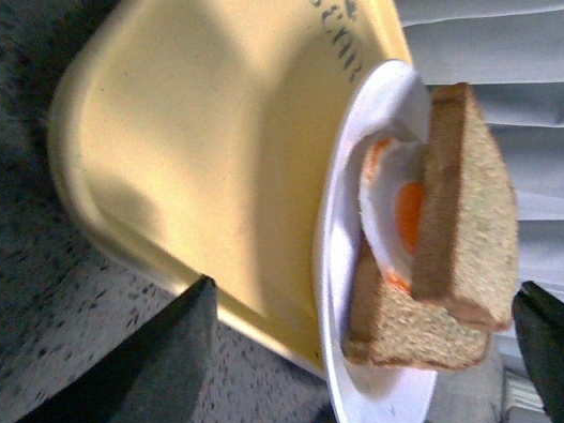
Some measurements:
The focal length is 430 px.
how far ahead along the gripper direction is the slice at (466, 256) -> 8.6 centimetres
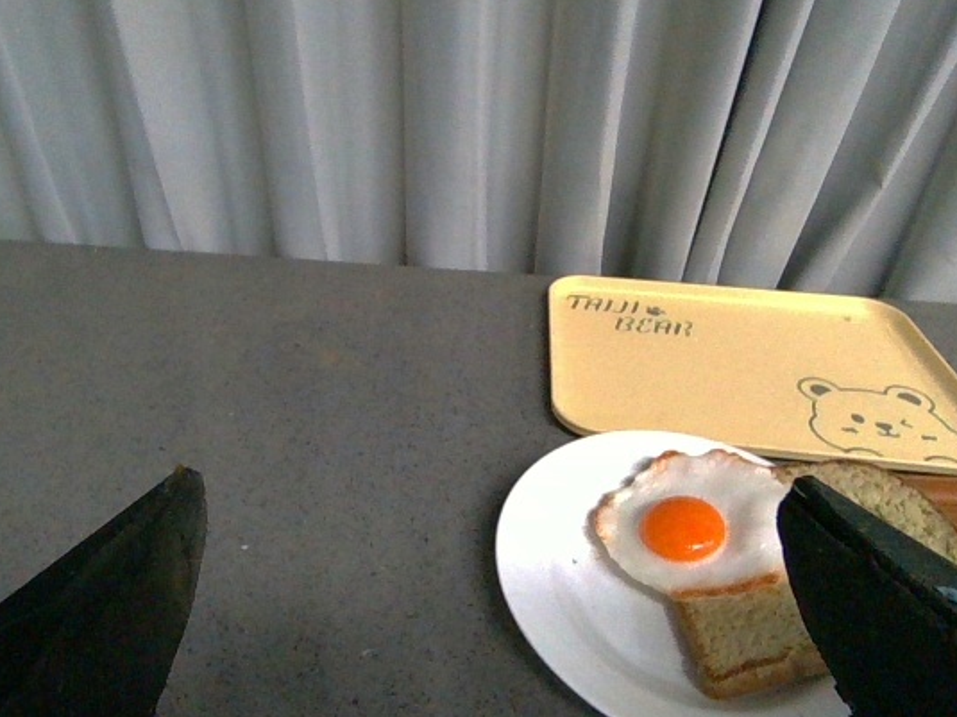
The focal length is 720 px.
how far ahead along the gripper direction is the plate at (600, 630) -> 15.9 centimetres
